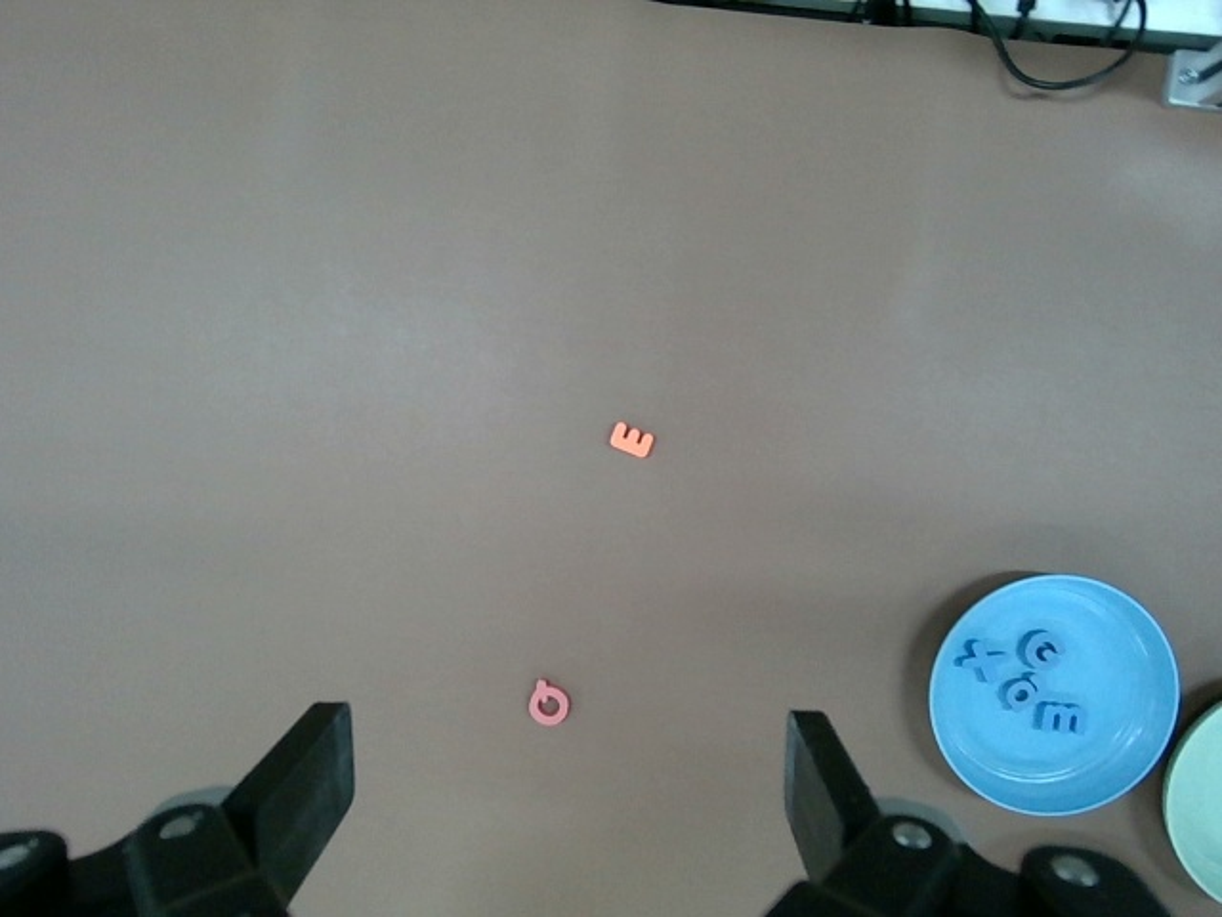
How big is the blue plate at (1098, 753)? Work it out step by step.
True size: about 19.8 cm
Opposite edges: (928, 695), (1180, 695)
Size in the image = 1180 - 928 = 252 px
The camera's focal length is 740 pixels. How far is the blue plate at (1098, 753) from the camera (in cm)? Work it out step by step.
Depth = focal length * true size / size in the image = 740 * 19.8 / 252 = 58.1 cm
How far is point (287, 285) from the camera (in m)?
0.605
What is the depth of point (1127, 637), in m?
0.595
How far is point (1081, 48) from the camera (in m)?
0.581
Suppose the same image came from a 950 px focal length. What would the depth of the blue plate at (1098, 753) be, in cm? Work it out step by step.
Depth = focal length * true size / size in the image = 950 * 19.8 / 252 = 74.6 cm
